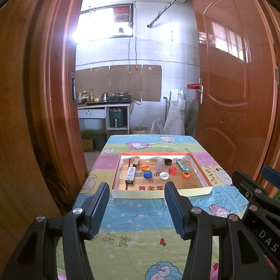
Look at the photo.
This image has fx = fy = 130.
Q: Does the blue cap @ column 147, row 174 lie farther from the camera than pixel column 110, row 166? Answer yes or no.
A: no
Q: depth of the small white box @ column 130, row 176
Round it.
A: 42 centimeters
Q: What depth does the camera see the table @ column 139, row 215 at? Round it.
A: 29 centimeters
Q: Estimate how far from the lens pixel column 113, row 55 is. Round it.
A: 195 centimeters
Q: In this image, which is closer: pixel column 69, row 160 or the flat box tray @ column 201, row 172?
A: pixel column 69, row 160
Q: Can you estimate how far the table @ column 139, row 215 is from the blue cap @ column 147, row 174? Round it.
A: 16 centimeters
